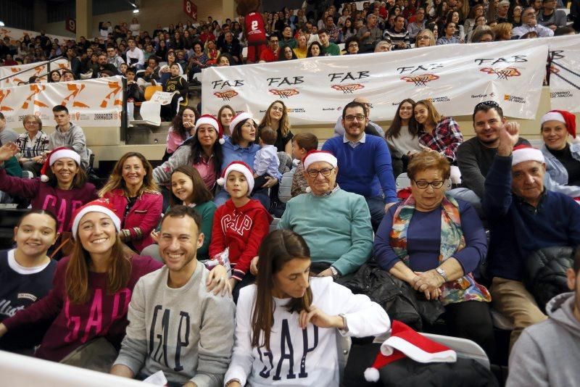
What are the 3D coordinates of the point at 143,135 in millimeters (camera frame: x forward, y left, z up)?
(6770, 2424, 964)

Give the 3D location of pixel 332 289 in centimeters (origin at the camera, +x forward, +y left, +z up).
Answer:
(170, -18, -40)

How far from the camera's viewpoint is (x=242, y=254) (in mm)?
2512

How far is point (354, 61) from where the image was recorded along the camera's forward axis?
554 centimetres

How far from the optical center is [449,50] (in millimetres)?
5113

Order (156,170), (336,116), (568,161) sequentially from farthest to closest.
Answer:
(336,116) > (156,170) > (568,161)

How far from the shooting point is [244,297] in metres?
1.72

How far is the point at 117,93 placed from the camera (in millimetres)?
6480

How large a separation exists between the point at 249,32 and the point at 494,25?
409 centimetres

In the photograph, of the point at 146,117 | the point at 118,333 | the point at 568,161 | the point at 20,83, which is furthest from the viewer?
the point at 20,83

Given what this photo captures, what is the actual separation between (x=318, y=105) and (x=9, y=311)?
14.6ft

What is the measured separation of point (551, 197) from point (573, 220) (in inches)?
5.9

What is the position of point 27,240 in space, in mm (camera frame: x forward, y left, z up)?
(2125, 1362, -246)

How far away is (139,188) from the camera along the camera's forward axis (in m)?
3.17

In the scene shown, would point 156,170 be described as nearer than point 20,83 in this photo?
Yes

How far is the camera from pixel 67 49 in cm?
1205

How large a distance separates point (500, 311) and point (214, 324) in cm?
140

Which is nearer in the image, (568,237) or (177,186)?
(568,237)

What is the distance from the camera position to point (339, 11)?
1052 centimetres

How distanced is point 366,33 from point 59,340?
715 centimetres

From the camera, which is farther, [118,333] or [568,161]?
[568,161]

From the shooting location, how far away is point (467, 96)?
4996 mm

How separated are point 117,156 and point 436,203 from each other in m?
5.68
